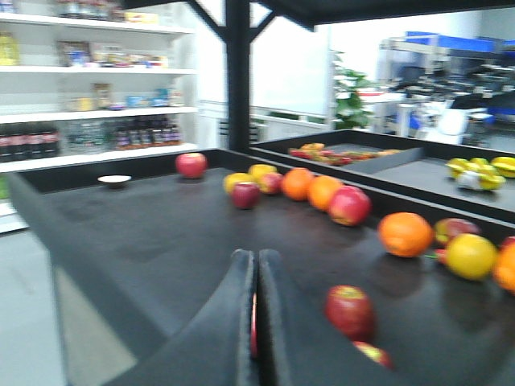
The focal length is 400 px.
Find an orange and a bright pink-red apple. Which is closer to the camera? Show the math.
Orange: pixel (405, 233), depth: about 77.6 cm
Bright pink-red apple: pixel (349, 208), depth: about 93.1 cm
Comparison: 77.6 < 93.1
Closer: orange
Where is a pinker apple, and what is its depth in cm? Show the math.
Pixel: (349, 311)
Opposite edges: (325, 311), (374, 314)
Span in pixels = sqrt((374 - 325)^2 + (314 - 311)^2) = 49 px
Physical span: about 6.2 cm
Depth = focal length * physical span / span in pixels = 400 * 6.2 / 49 = 50.6 cm
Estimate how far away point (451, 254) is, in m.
0.723
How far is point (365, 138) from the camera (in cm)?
194.5
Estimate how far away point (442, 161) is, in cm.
164.7
